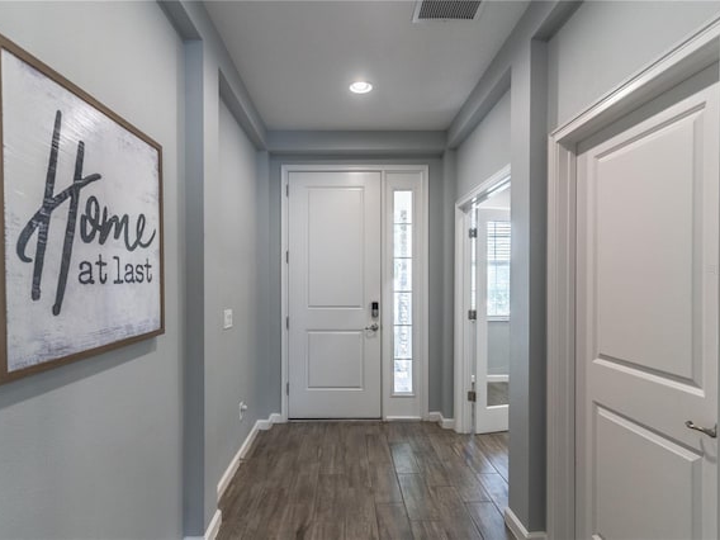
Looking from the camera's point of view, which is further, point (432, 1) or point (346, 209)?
point (346, 209)

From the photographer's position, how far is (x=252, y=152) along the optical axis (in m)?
3.24

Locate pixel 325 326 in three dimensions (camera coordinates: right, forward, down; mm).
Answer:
(-342, 3522, 541)

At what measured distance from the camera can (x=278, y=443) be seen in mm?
3036

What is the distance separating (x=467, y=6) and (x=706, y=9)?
1.00 metres

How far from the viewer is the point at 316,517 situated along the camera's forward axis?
6.83 ft

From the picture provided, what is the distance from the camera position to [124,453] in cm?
127

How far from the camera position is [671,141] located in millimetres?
1238

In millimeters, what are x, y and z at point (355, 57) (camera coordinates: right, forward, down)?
(-31, 2209, -1277)

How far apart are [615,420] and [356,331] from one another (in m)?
2.28

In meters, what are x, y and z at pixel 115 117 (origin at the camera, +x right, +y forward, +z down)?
(-0.80, 1.18, -0.50)

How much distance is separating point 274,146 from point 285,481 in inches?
107

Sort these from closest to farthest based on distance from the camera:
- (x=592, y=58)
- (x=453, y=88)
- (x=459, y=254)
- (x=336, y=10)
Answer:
(x=592, y=58) < (x=336, y=10) < (x=453, y=88) < (x=459, y=254)

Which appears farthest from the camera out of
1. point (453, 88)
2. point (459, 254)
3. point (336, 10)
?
point (459, 254)

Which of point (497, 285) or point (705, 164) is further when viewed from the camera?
point (497, 285)

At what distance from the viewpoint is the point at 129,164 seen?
4.12ft

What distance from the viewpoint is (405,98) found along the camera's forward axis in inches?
108

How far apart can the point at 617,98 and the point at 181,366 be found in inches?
82.8

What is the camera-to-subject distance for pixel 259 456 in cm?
280

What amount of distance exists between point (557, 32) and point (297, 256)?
2.52 meters

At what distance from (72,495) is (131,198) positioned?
925mm

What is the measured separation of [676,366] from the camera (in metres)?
1.23

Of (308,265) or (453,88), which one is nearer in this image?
(453,88)
